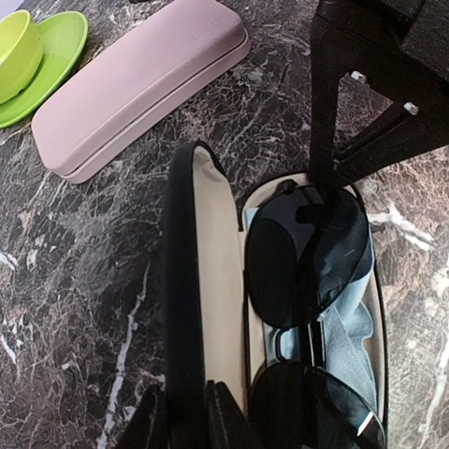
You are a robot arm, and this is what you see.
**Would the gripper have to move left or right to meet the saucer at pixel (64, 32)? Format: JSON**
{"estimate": "left"}

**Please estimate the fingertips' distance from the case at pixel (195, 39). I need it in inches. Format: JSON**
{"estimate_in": 7.5}

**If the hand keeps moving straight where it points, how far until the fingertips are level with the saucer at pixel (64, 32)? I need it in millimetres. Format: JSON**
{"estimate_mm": 276}

